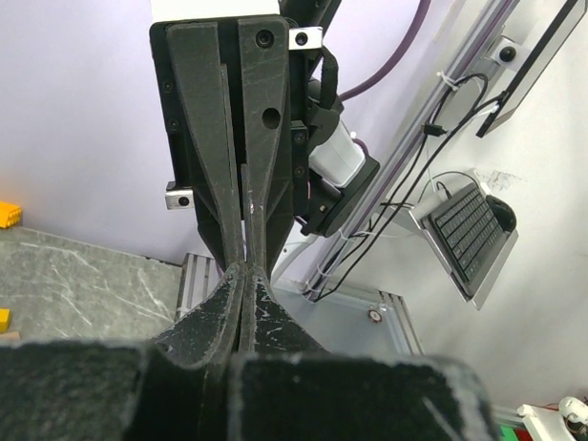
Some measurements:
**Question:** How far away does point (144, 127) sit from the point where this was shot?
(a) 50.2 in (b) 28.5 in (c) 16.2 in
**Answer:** b

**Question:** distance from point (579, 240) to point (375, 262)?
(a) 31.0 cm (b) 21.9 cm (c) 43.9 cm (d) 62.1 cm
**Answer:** d

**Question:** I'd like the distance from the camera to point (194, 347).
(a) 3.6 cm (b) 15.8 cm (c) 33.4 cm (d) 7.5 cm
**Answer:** d

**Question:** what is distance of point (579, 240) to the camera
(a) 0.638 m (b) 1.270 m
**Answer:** b

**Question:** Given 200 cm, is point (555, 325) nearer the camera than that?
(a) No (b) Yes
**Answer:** b

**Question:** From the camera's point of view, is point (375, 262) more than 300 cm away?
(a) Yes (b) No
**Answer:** b

